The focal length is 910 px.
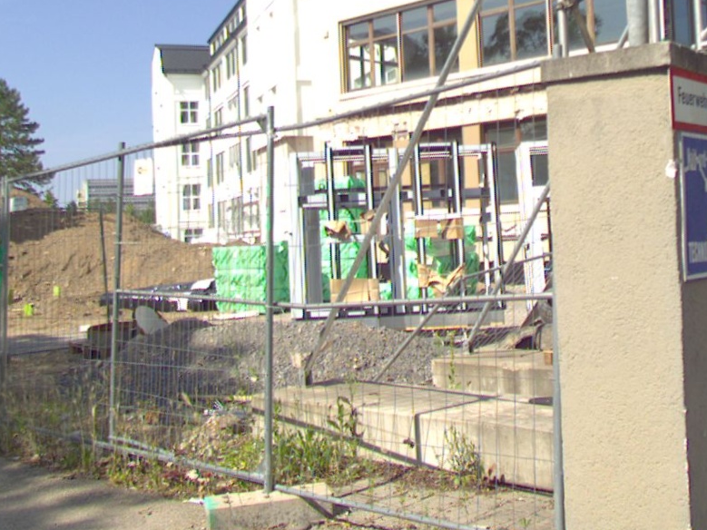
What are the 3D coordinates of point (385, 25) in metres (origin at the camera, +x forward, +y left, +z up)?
(31.92, -1.17, 8.34)

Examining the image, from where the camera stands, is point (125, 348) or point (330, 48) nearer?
point (125, 348)

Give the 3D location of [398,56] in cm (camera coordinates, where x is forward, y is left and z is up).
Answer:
(3611, -185, 819)

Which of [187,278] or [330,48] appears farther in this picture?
[330,48]

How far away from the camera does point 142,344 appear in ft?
34.1

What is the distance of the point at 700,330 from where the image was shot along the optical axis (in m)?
8.18

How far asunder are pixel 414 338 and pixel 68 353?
6.12 metres

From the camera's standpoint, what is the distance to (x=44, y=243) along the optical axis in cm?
2520

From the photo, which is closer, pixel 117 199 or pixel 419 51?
pixel 117 199

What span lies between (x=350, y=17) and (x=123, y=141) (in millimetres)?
26643

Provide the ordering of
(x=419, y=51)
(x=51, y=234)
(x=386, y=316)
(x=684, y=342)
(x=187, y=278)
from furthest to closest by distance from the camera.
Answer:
(x=419, y=51) > (x=51, y=234) > (x=187, y=278) > (x=386, y=316) > (x=684, y=342)

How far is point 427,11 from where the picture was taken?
29.3m

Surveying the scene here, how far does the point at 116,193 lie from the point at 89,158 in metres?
0.42

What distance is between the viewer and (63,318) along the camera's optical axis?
19255mm

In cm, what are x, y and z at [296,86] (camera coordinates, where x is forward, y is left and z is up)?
(4430, 278, 860)

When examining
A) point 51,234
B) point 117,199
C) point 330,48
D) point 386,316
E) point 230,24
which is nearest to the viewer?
point 117,199

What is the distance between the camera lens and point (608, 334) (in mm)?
7258

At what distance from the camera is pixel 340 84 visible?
31914 millimetres

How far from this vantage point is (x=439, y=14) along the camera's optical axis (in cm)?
3030

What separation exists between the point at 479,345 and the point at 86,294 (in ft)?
48.9

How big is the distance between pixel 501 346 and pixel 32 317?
11712mm

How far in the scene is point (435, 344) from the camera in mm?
11446

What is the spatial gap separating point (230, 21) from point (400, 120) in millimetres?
47706
